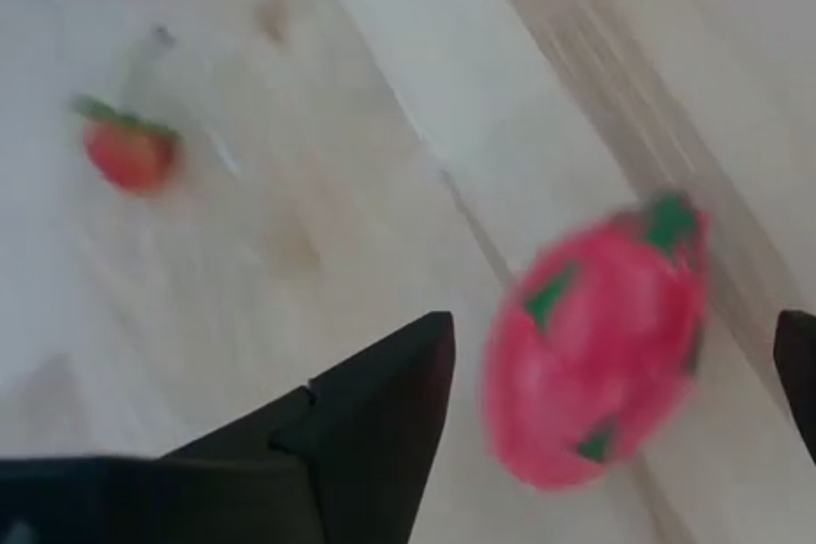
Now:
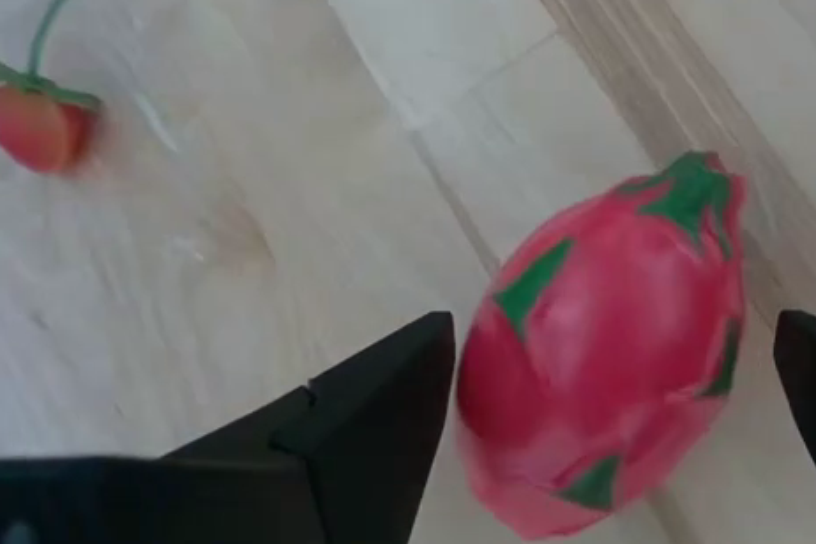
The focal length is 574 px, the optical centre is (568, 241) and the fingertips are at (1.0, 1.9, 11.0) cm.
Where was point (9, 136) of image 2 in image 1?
[107, 162]
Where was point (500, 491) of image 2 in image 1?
[519, 447]
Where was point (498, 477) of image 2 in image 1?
[519, 436]
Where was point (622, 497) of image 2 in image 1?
[616, 454]
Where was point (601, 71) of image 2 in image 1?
[595, 118]
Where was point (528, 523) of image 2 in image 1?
[541, 474]
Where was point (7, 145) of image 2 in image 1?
[105, 169]
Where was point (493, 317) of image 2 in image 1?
[520, 319]
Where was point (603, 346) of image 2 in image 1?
[602, 341]
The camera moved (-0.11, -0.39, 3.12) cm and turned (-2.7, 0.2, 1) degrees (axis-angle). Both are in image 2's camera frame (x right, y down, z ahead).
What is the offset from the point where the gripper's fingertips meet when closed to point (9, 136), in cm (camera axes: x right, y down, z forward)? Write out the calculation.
In image 1: (107, 162)
Lens distortion: small
Corrected for the turn = (107, 162) rotated by (2.7, -0.2, -1) degrees = (99, 142)
Parallax in x = 99 − 9 = 90 px
Pixels from centre = 99 − 568 = -469 px
Depth = (focal length × move right − pixels from centre × move ahead) ÷ parallax = (574 × (-0.11) − (-469) × 3.12) ÷ 90 = (-63.14 − (-1463.28)) ÷ 90 = 1400.14 ÷ 90 = 15.6 cm
Right of the camera ≈ -15.4 cm
Down from the camera ≈ -2.9 cm
From the fingertips = (right, down, depth) − fingertips = (-15.4, -2.9, 15.6) − (1.0, 1.9, 11.0) = (-16.4, -4.8, 4.6) cm
Between the fingers? no
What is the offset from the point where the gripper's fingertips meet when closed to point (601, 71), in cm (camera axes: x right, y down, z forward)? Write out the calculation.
In image 1: (595, 118)
Lens distortion: small
Corrected for the turn = (595, 118) rotated by (2.7, -0.2, -1) degrees = (591, 89)
Parallax in y = 89 − 71 = 18 px
Pixels from centre = 89 − 241 = -152 px
Depth = (focal length × move down − pixels from centre × move ahead) ÷ parallax = (574 × (-0.39) − (-152) × 3.12) ÷ 18 = (-223.86 − (-474.24)) ÷ 18 = 250.38 ÷ 18 = 13.9 cm
Right of the camera = (x − centre x) × depth ÷ focal length = (601 − 568) × 13.9 ÷ 574 = 0.8 cm
Down from the camera = (y − centre y) × depth ÷ focal length = (71 − 241) × 13.9 ÷ 574 = -4.1 cm
From the fingertips = (right, down, depth) − fingertips = (0.8, -4.1, 13.9) − (1.0, 1.9, 11.0) = (-0.2, -6.0, 2.9) cm
Between the fingers? no
